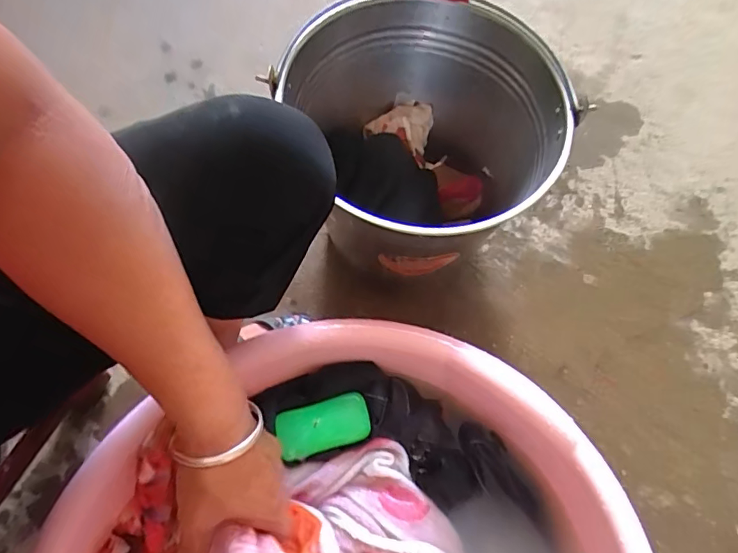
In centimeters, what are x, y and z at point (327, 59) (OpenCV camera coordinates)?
(-5.6, -29.5, 69.1)

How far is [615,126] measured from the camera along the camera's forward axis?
0.98m

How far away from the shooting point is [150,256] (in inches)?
11.60

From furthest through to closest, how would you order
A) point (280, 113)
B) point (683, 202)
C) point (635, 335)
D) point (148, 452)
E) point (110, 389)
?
1. point (683, 202)
2. point (635, 335)
3. point (110, 389)
4. point (148, 452)
5. point (280, 113)

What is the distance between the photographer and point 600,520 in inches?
19.25

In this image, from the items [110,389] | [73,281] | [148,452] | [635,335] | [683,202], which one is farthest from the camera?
[683,202]

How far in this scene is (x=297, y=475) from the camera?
0.54 meters

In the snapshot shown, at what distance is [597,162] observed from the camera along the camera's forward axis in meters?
0.92

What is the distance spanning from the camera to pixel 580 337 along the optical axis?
78.0cm

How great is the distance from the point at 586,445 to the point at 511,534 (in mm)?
126

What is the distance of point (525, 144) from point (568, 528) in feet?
1.66

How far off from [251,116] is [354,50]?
41.0cm

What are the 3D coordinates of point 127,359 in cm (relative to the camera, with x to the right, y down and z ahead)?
(-14.6, 5.1, 31.2)

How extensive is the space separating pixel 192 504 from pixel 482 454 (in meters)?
0.32

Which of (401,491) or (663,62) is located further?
(663,62)

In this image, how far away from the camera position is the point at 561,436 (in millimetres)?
504

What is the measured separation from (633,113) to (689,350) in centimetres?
49.2

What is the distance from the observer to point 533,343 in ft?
2.53

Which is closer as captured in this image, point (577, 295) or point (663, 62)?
point (577, 295)

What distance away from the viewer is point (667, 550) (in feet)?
2.20

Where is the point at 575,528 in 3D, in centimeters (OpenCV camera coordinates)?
(20.8, 25.3, 50.3)

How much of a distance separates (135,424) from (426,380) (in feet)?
1.00

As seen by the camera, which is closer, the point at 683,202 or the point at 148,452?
the point at 148,452
